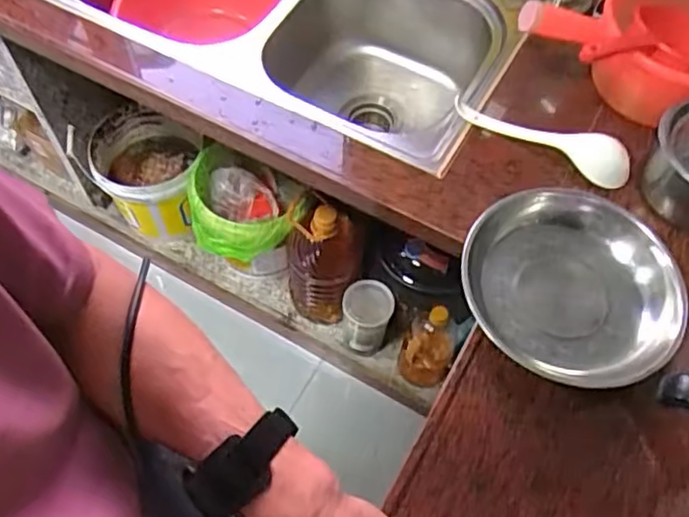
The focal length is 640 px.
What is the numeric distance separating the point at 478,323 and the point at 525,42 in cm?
43.8

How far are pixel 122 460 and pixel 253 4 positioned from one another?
3.049 feet

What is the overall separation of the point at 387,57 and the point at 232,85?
373mm

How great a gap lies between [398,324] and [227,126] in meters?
0.694

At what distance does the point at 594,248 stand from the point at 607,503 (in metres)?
0.275

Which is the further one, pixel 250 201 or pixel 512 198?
pixel 250 201

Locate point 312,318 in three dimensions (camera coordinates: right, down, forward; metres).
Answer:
(-0.073, 0.139, 1.457)

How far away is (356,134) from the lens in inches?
33.53

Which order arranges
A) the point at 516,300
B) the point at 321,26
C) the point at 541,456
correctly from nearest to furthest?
the point at 541,456 → the point at 516,300 → the point at 321,26

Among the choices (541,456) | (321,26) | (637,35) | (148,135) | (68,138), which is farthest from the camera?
(148,135)

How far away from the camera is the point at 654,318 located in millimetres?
661

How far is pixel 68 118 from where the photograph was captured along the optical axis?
1301 millimetres

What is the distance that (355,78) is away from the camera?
45.49 inches

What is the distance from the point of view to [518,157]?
2.711ft

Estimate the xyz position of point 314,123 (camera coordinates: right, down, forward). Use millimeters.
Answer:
(-40, -179, 838)

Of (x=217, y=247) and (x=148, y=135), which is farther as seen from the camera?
(x=148, y=135)

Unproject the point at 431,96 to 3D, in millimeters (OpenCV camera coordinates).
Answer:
(151, -281, 1109)

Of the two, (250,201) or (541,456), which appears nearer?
(541,456)

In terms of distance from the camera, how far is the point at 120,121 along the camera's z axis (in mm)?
1402

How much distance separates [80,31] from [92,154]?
490mm

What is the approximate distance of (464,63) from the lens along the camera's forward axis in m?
1.088

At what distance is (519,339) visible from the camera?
2.283ft

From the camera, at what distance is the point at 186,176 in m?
1.353
